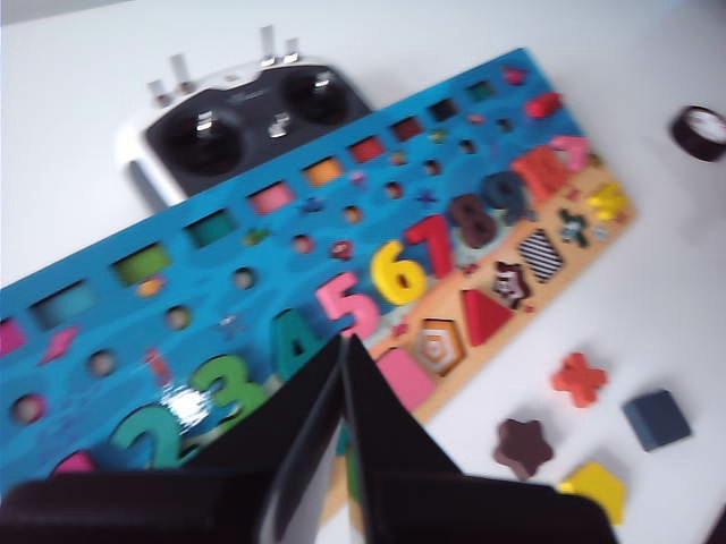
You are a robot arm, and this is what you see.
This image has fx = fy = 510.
true width of the dark navy cube at (653, 414)	0.034 m.
depth reading for the dark navy cube at (653, 414)	0.339 m.
